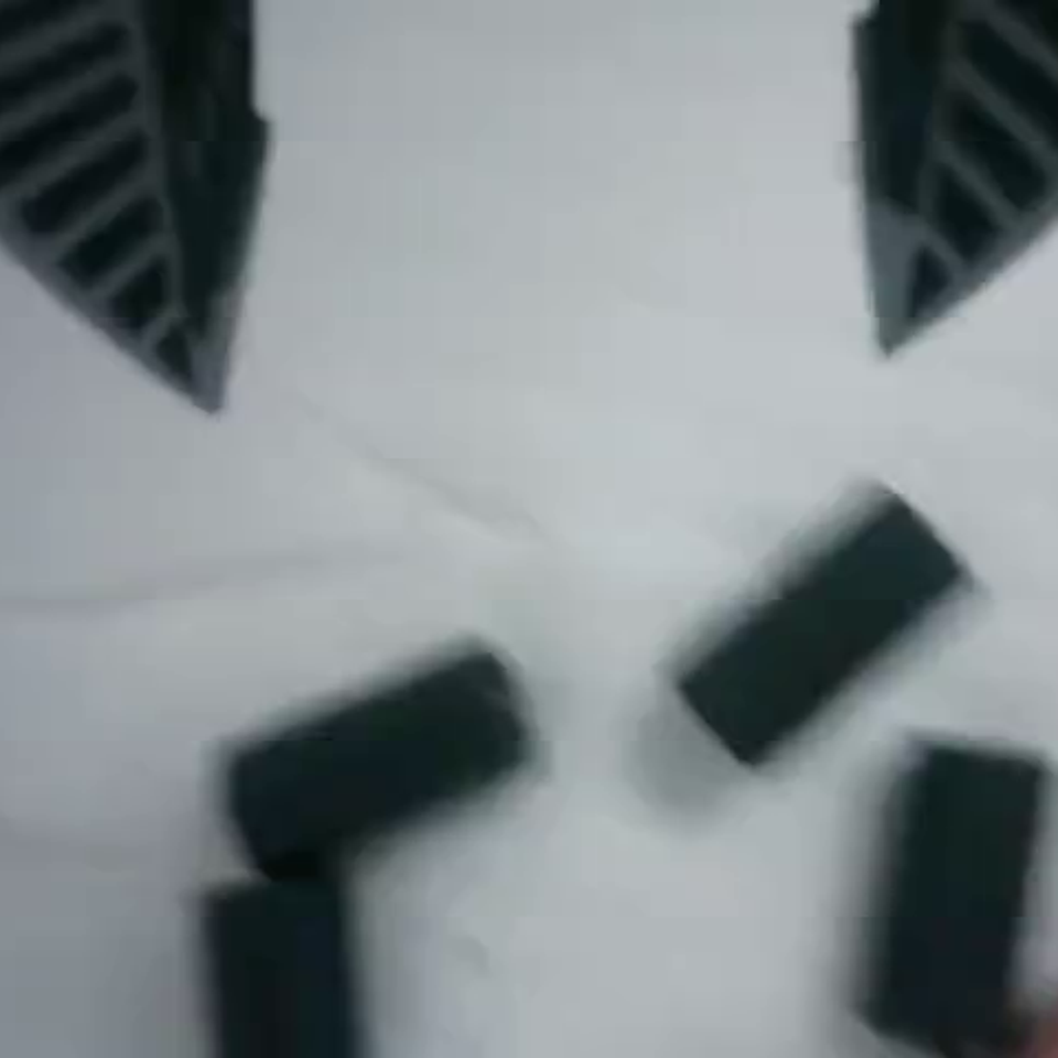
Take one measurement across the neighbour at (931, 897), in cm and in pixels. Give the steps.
Physical size ≈ 3.0 cm
Opposite edges: (877, 891), (1026, 910)
Size in the image = √((1026 − 877)² + (910 − 891)²) = 150 px
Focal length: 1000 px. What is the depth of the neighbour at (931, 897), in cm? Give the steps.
Depth = focal length × physical size ÷ size in the image = 1000 × 3.0 ÷ 150 = 20.0 cm
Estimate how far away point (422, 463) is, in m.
0.26
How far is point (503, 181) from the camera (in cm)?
25.6
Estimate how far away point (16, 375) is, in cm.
27.9
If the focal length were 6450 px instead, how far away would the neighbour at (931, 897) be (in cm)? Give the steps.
Depth = focal length × physical size ÷ size in the image = 6450 × 3.0 ÷ 150 = 129.0 cm
